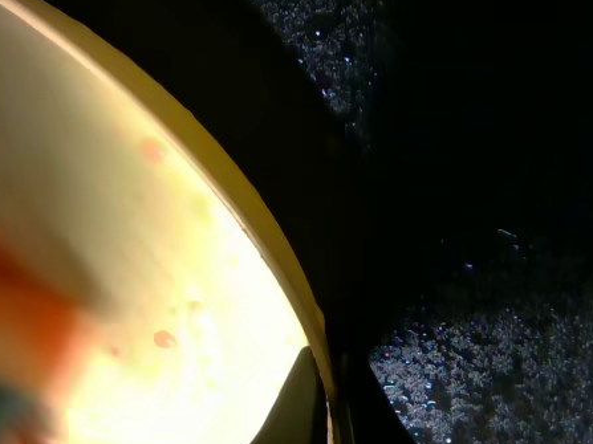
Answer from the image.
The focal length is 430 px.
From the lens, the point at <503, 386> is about 9.2 centimetres away.
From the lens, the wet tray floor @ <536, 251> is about 7.5 centimetres away.
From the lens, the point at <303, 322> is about 9.0 centimetres away.
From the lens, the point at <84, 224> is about 10.7 centimetres away.
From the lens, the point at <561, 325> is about 8.0 centimetres away.
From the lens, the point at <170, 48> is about 8.5 centimetres away.
